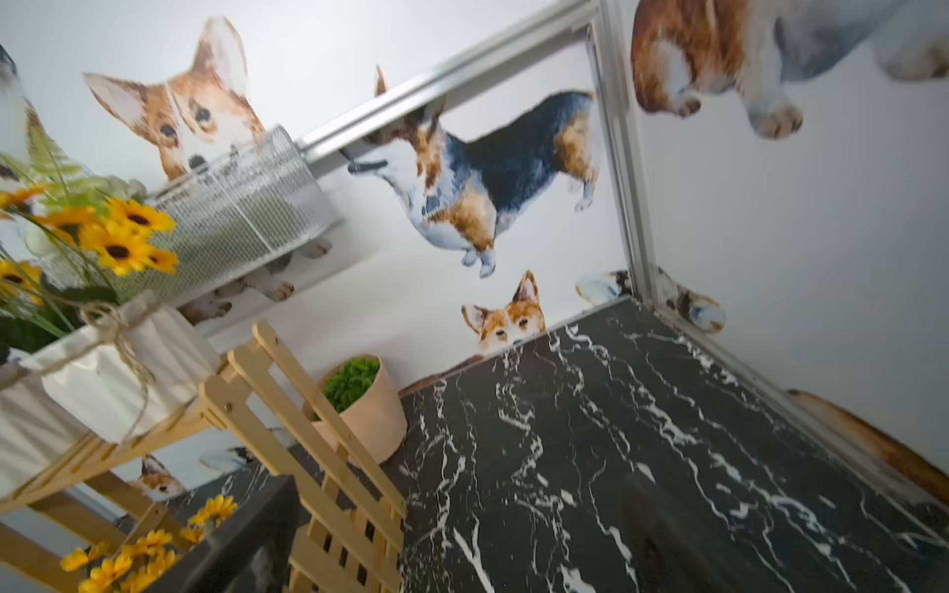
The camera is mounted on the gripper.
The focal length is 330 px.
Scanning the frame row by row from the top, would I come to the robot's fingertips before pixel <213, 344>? No.
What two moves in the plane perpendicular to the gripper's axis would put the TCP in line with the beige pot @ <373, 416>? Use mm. To line the gripper up with the beige pot @ <373, 416> in its own frame, it should move 127 mm left and 263 mm down.
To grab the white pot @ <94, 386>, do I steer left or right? The lateral correction needed for the white pot @ <94, 386> is to the left.
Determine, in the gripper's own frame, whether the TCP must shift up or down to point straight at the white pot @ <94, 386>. In the gripper frame, the vertical direction toward the white pot @ <94, 386> is down.
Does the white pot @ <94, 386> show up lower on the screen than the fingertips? No.
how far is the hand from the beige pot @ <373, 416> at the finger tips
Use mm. From the end effector fingertips to the beige pot @ <373, 416> it is 414 mm.
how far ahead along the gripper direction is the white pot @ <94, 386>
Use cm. The white pot @ <94, 386> lies ahead of the gripper tips, along the gripper axis, by 10.8 cm.
